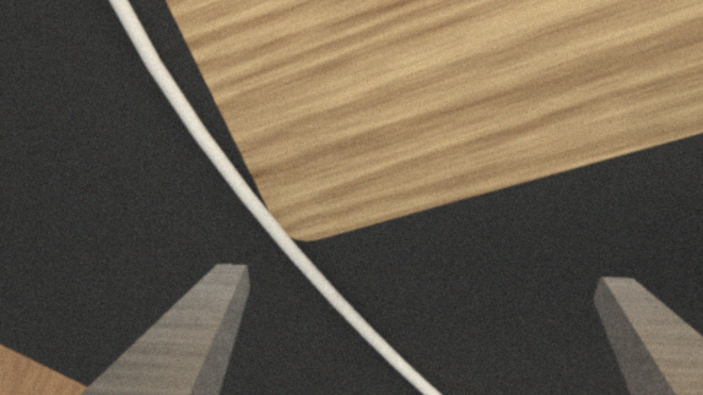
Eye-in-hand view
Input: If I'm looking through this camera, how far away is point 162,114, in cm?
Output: Close to 22.7 cm.
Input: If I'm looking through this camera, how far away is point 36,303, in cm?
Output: Around 28.2 cm.
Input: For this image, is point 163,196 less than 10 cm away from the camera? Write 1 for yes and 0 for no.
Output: 0
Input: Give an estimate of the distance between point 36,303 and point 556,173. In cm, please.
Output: Just about 26.4 cm.
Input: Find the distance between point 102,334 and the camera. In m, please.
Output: The camera is 0.287 m from point 102,334.
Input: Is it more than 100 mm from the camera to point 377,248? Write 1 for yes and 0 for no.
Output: 1
